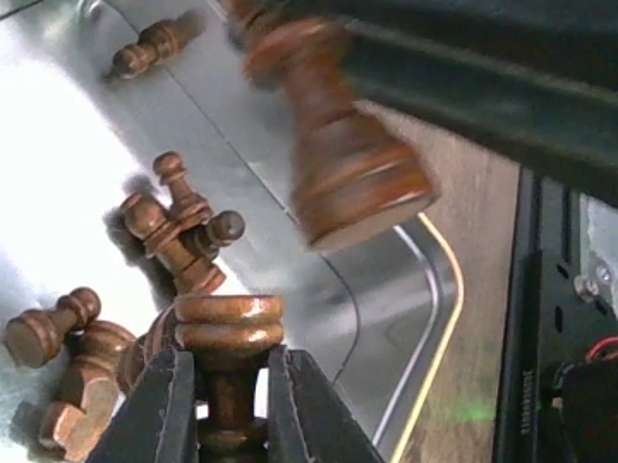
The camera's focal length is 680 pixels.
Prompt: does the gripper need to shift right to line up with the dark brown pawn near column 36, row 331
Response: no

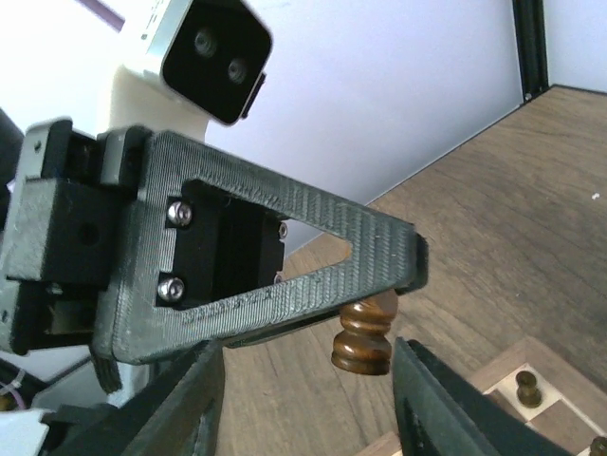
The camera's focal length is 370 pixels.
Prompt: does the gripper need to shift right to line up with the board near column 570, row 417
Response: yes

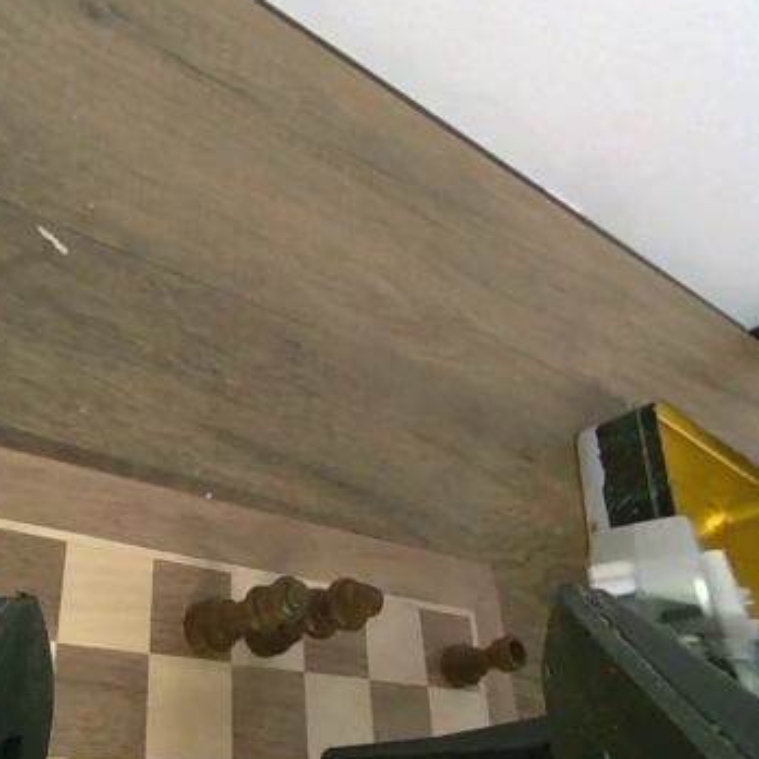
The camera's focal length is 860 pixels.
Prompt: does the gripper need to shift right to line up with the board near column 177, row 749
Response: no

